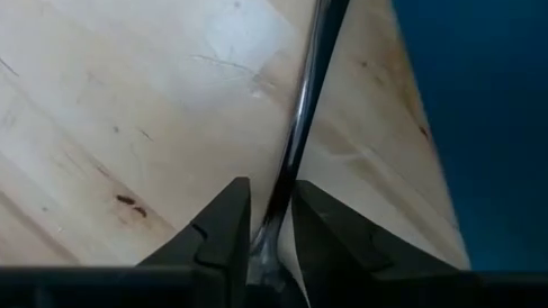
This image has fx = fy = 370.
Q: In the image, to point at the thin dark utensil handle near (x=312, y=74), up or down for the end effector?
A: up
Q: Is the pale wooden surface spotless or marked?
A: It is marked with dark spots and scratches.
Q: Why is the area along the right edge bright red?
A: It isn't red; it's blue.
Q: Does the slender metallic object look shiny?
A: Yes, it has bright reflections along its length.
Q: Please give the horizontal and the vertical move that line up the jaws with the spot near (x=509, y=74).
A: right 3.0 inches and up 1.3 inches
